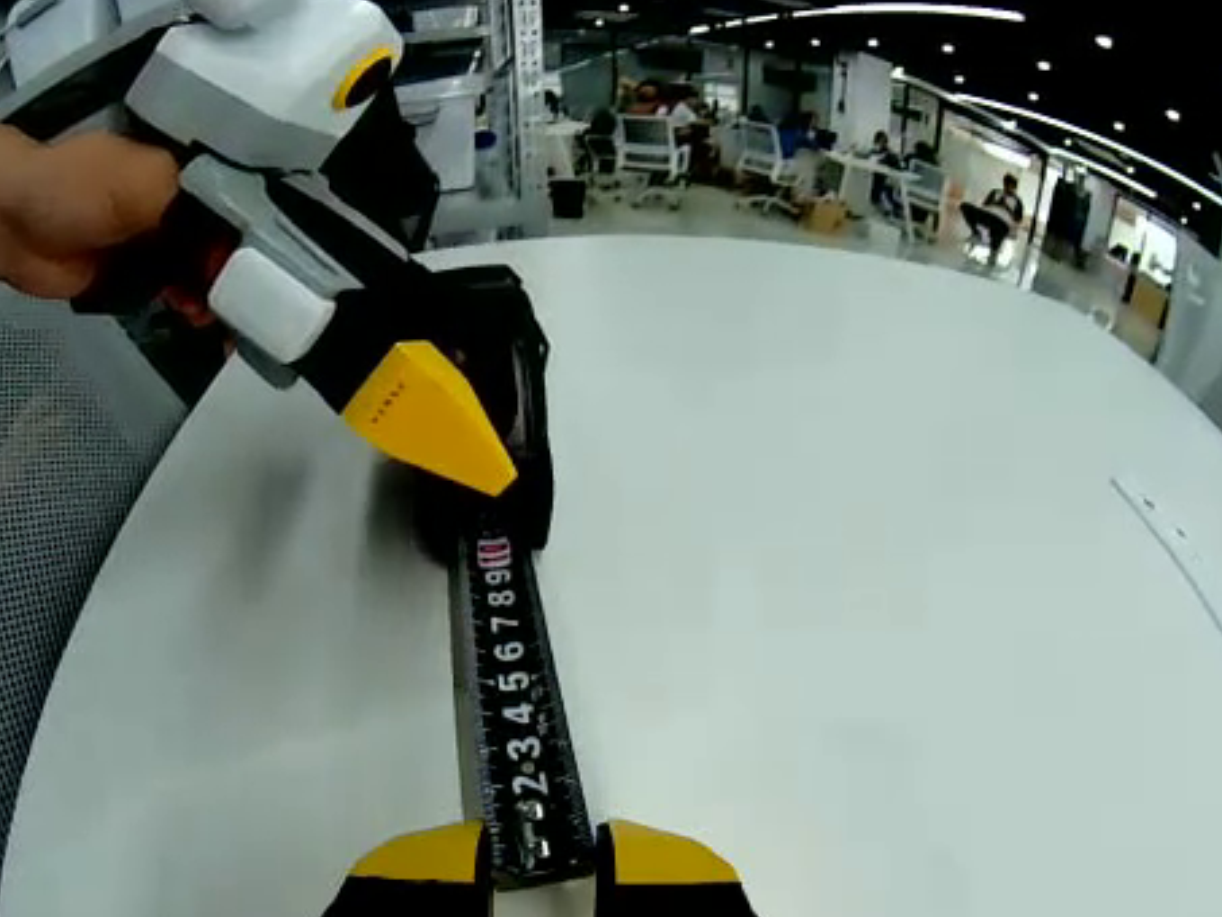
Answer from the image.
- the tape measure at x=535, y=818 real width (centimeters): 2
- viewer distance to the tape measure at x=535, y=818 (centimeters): 11
